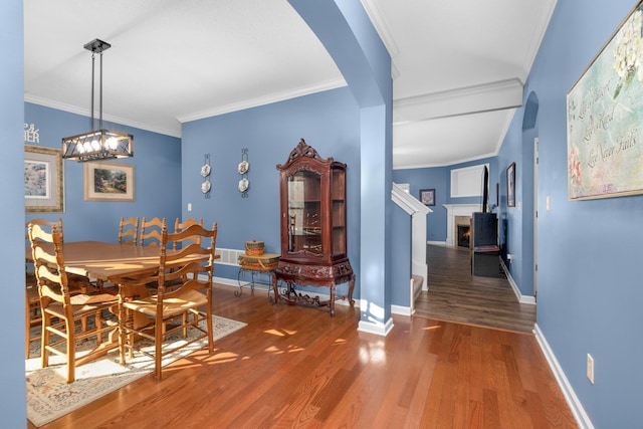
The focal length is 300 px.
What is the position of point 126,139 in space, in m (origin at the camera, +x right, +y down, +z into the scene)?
(-1.81, -0.70, 2.78)

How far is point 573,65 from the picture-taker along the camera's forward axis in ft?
5.74

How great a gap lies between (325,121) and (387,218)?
60.3 inches

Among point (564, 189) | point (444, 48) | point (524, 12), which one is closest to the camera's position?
point (564, 189)

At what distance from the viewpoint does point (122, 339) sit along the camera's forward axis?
219 cm

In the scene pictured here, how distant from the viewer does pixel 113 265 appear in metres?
2.23

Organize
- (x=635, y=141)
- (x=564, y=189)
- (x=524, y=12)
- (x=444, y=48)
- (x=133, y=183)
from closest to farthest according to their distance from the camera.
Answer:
1. (x=635, y=141)
2. (x=564, y=189)
3. (x=524, y=12)
4. (x=444, y=48)
5. (x=133, y=183)

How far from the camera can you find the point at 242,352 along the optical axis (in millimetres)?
2398

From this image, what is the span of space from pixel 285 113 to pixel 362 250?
7.04 ft

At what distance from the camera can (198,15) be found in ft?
7.73

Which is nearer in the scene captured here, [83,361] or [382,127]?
[83,361]

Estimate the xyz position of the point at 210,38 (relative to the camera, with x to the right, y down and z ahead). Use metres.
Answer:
(-0.98, -1.56, 2.66)

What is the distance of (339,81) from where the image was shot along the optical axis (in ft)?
11.5

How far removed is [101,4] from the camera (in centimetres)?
222

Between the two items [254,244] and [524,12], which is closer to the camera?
[524,12]

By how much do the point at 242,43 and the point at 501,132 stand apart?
16.5ft

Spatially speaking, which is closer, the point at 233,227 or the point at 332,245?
the point at 332,245

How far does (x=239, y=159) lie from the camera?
171 inches

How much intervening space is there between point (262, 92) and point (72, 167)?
9.41ft

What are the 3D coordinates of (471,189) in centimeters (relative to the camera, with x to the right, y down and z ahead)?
(431, -72, 862)

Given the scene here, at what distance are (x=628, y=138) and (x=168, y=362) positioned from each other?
2.89 metres

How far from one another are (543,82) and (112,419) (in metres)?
3.83

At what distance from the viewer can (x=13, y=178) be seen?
61cm
